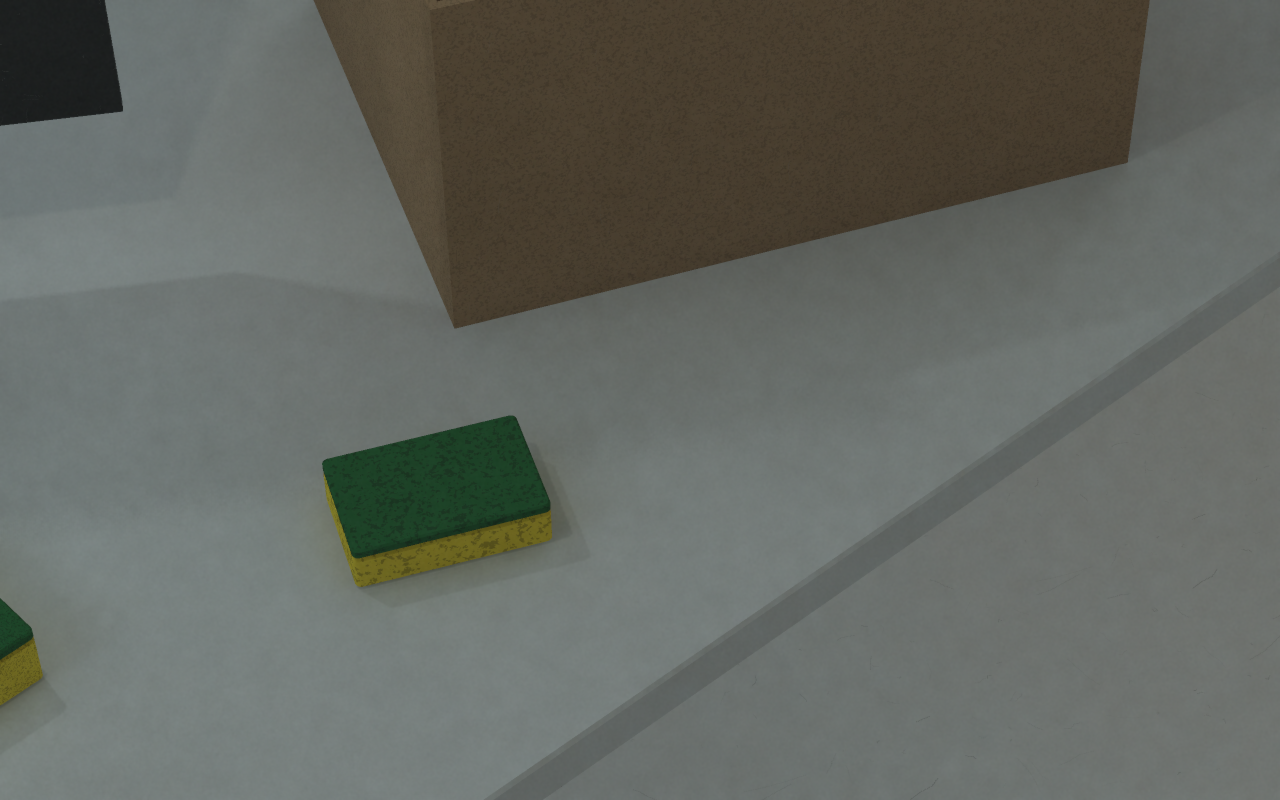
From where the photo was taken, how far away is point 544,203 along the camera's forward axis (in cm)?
162.6

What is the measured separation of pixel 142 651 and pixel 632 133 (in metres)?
0.370

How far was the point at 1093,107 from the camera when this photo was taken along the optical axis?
1714 millimetres

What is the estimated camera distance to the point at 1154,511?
8.334ft

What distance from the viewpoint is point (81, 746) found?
147.4cm

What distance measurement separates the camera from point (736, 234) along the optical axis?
169.0cm

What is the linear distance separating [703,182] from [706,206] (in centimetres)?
1.8

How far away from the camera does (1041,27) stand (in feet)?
5.437

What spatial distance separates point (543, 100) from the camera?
1.575m

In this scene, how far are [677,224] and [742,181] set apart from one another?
0.042 metres

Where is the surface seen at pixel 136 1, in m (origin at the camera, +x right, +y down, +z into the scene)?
(-0.305, -0.242, 1.867)

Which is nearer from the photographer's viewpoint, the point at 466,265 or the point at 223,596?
the point at 223,596

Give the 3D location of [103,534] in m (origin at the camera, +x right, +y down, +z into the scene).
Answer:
(-0.273, 0.068, 1.568)

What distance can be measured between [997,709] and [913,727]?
6.9 centimetres

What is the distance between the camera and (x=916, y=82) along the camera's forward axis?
165.5 cm

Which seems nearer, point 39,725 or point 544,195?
point 39,725

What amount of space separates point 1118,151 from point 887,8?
0.206 m

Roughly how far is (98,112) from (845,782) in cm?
96.2

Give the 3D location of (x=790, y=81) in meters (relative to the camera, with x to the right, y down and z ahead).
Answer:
(0.079, -0.168, 1.623)

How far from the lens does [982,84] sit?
1672mm
